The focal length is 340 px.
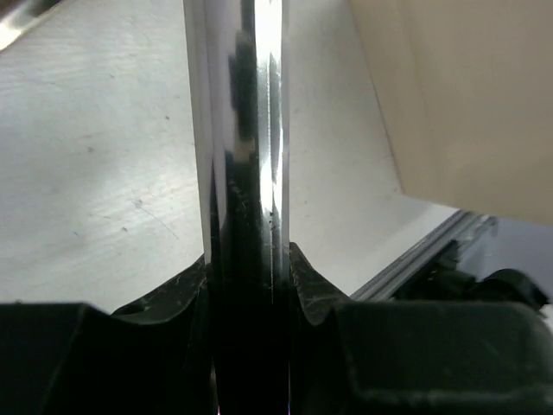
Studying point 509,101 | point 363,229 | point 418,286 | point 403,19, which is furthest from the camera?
point 418,286

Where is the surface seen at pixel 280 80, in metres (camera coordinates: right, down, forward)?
(0.002, -0.031, 0.080)

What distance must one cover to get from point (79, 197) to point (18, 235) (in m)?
0.037

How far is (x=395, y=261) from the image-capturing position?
0.484m

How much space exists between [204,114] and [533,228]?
82.5cm

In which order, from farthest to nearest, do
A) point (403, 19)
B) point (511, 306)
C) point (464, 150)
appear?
point (464, 150), point (403, 19), point (511, 306)

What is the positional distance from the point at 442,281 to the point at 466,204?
0.215 meters

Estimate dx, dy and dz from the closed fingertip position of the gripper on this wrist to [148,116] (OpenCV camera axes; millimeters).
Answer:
(-75, -79, 73)

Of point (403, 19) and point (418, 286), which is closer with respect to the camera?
point (403, 19)

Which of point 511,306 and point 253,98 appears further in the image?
point 253,98

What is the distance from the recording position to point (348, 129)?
358 mm

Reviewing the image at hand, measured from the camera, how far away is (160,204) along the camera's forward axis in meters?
0.240

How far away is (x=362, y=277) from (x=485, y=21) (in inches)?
11.70

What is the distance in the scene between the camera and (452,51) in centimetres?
26.3

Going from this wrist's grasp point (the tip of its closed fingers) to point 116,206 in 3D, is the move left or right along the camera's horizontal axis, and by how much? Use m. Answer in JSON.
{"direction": "left", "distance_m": 0.095}

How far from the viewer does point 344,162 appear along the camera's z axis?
0.364m

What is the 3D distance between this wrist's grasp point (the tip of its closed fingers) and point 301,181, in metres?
0.188

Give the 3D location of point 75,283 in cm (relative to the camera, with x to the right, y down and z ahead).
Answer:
(-12.4, 4.6, 21.4)

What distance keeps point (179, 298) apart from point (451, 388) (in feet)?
0.221

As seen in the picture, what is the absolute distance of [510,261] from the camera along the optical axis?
746 mm

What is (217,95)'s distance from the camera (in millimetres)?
77

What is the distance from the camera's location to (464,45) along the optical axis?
0.252 m

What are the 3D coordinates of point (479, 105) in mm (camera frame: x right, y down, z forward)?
(171, -86, 273)

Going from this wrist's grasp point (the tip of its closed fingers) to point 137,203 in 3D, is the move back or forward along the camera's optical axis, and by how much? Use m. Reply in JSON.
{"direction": "forward", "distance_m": 0.080}

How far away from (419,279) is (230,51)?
54.2cm

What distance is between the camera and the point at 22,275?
19.4cm

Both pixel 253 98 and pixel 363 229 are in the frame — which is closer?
pixel 253 98
